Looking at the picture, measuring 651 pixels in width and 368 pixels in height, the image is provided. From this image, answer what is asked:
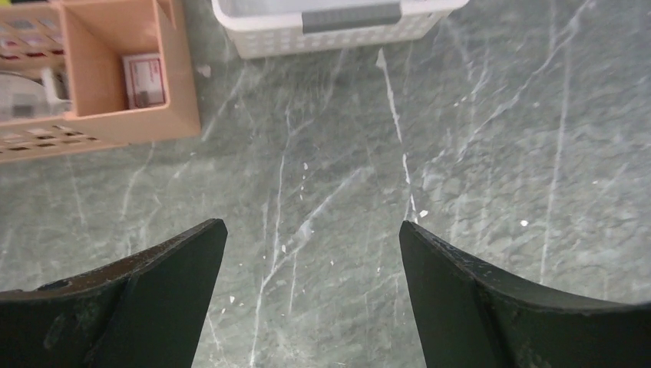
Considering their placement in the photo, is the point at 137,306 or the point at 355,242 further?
the point at 355,242

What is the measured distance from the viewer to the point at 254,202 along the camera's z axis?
12.58 inches

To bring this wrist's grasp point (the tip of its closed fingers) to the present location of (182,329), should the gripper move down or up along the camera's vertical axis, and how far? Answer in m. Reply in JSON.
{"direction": "down", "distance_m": 0.029}

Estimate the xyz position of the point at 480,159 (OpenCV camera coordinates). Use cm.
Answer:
(16.5, -2.8, 34.8)

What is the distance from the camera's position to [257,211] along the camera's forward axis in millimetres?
319

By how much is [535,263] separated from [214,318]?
33.1cm

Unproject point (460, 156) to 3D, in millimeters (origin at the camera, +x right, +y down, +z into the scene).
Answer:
(142, -31, 346)

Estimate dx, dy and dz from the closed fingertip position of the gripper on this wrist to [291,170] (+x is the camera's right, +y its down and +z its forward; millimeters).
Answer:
(-26, -33, 176)

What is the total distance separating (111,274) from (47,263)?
29.4 cm

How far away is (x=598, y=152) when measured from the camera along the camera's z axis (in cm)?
36.5

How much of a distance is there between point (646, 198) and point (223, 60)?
483 millimetres

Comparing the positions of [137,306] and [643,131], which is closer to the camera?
[137,306]

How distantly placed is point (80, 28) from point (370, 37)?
0.238 meters

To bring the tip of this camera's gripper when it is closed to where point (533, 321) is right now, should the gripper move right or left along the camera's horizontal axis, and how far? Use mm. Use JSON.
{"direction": "right", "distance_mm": 41}

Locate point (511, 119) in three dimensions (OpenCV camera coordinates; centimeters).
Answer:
(20.2, -7.2, 35.6)

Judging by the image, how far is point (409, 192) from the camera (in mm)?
337

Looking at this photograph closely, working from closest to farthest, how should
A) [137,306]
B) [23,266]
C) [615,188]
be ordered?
1. [137,306]
2. [23,266]
3. [615,188]

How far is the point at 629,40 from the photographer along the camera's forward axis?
1.243 ft

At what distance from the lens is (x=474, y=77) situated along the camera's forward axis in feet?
1.162

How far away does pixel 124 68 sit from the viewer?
0.979ft

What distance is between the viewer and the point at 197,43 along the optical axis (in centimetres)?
32.4

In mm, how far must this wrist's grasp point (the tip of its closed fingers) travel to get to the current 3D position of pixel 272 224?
177

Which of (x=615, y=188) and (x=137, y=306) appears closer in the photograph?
(x=137, y=306)

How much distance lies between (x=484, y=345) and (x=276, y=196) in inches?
10.42

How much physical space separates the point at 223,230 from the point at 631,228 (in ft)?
1.448

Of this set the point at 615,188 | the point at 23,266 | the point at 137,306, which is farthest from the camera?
the point at 615,188

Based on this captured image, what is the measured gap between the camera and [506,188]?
1.147 ft
